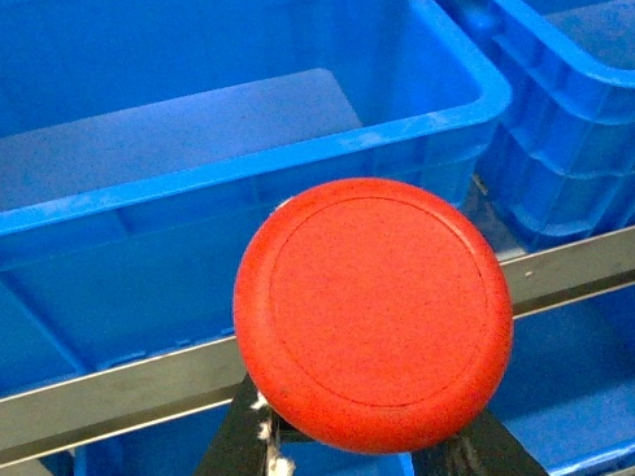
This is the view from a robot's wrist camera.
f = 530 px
(1) Which lies at the greater depth: point [370, 321] or point [13, 190]?
Solution: point [13, 190]
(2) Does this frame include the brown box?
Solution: no
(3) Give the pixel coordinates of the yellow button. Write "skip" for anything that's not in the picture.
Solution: skip
